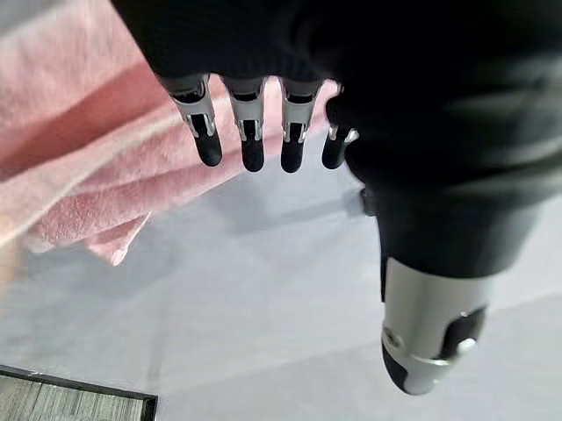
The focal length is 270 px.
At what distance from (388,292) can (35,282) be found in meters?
0.578

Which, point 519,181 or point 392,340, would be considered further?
point 392,340

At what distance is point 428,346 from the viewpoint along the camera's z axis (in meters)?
0.084

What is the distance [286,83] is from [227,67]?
0.170 ft

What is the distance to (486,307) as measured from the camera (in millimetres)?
77

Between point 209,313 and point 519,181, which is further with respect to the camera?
point 209,313

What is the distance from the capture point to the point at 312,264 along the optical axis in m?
0.521

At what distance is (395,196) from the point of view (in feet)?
0.216

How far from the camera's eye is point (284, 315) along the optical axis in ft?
2.166

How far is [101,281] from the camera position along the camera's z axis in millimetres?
472

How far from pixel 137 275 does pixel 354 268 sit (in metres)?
0.400

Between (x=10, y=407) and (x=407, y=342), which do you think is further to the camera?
(x=10, y=407)

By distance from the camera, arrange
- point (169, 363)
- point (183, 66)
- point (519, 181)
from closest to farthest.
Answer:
point (519, 181) < point (183, 66) < point (169, 363)

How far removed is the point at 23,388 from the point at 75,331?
0.383 m

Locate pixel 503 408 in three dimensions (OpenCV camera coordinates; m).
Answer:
(0.548, 0.461, 0.684)

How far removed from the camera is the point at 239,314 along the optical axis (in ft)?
2.052

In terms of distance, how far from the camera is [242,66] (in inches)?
2.92

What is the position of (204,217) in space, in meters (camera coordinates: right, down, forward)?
(-0.118, -0.012, 0.397)

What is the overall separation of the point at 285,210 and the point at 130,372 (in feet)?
2.419

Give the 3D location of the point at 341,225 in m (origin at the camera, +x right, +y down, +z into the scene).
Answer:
(0.091, 0.001, 0.451)

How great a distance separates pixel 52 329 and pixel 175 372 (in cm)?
38.7

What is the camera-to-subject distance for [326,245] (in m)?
0.483

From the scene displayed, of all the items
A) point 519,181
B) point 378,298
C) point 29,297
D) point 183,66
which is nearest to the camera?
point 519,181
